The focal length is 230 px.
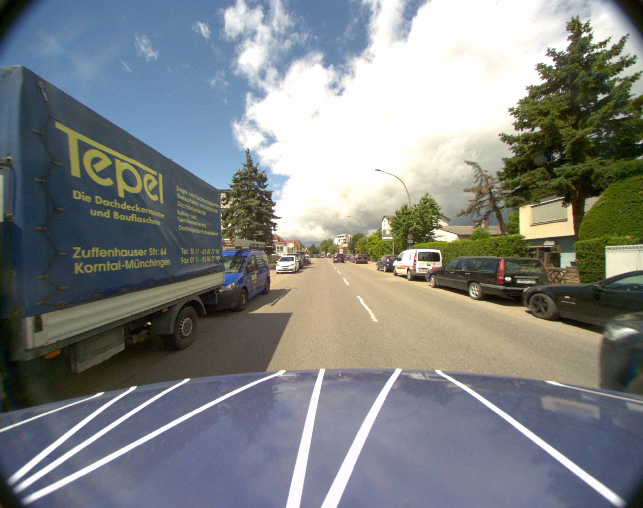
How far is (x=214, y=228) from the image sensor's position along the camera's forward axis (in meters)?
4.80

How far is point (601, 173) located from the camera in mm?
9282

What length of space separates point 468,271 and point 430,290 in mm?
2042

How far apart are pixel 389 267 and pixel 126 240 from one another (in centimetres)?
1722

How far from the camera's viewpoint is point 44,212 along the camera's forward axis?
1.82 m

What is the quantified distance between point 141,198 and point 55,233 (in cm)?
110

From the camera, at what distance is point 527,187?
38.5 feet

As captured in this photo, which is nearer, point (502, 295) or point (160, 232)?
point (160, 232)

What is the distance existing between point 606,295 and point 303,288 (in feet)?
30.1

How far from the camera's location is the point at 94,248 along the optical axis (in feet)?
7.25

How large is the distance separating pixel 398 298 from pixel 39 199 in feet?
27.3

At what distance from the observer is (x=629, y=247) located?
21.0ft

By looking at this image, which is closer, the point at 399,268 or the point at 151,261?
the point at 151,261

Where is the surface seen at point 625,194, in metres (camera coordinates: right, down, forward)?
(9.17, -1.87, 6.84)

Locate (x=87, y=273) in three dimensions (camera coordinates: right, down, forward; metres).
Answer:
(-2.22, 0.16, 2.13)

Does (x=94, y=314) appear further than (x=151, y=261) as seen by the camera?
No

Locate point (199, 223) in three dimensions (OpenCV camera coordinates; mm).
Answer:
(-2340, -620, 4291)

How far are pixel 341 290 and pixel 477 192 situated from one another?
37.1ft

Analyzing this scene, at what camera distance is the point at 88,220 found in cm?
219

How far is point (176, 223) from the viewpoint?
3.55 m

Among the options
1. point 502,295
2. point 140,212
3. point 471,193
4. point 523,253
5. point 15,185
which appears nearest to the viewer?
point 15,185

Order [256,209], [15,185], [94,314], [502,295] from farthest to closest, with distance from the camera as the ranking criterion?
[256,209] > [502,295] > [94,314] > [15,185]

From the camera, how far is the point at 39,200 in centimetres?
180
